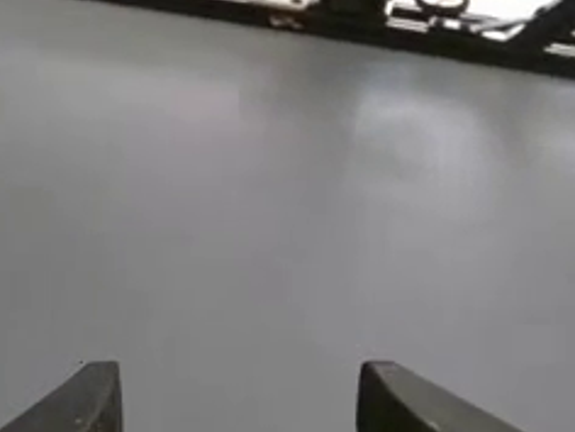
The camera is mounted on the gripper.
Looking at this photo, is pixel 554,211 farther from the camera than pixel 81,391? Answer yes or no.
Yes
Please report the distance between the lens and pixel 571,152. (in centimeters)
55.1
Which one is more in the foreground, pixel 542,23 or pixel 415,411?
pixel 415,411
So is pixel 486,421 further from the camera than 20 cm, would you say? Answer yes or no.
No
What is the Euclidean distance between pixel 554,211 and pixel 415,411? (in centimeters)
41.2
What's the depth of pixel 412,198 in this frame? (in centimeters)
46.9
